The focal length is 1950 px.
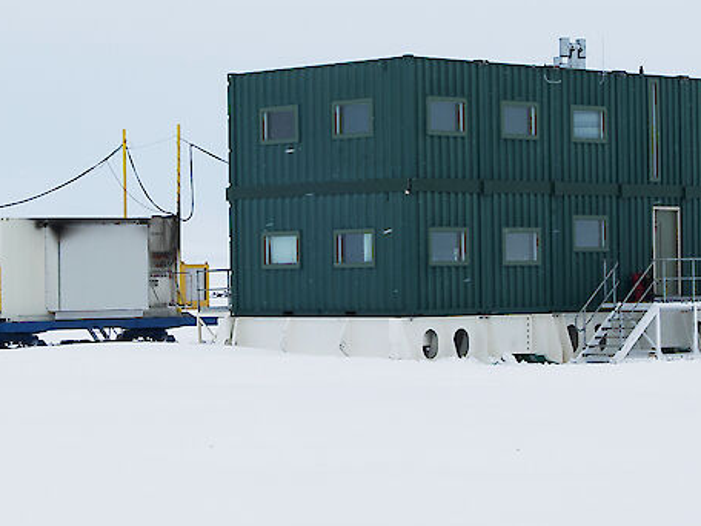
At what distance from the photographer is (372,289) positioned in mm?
36827

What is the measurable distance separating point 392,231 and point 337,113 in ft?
9.13

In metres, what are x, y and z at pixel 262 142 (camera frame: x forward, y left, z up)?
(39.24, 1.78, 2.43)

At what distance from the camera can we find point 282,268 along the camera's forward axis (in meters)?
38.7

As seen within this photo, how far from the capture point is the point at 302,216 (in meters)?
38.3

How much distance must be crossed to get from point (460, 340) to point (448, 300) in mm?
810

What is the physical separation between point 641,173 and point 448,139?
5.40 metres

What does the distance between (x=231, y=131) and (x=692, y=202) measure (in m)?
9.93

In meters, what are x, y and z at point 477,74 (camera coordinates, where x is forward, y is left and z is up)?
(37.81, -2.45, 3.65)

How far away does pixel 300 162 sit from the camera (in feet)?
126

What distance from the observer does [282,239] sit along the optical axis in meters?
38.8

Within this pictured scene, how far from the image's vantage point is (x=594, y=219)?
3975cm

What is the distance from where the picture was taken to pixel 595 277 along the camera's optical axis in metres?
39.8

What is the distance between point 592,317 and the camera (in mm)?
39351

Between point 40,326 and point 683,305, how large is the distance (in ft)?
46.4

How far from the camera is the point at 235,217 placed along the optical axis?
3978cm

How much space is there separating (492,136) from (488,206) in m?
1.44

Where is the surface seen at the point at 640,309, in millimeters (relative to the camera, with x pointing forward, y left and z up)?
(38403, -5668, -915)
